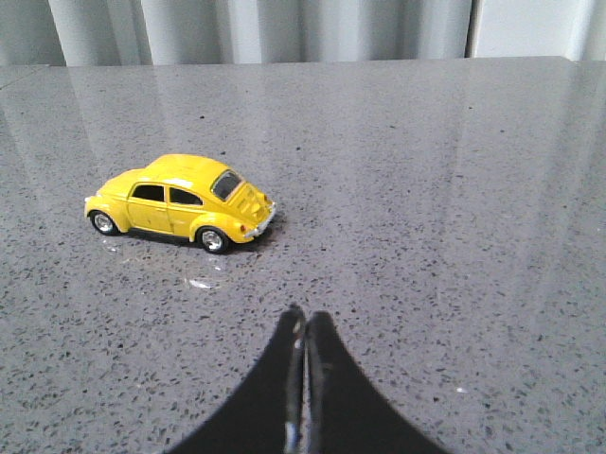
The real width of the yellow beetle is roughly 4.6 centimeters.
In this image, the depth of the yellow beetle is roughly 24.6 centimeters.
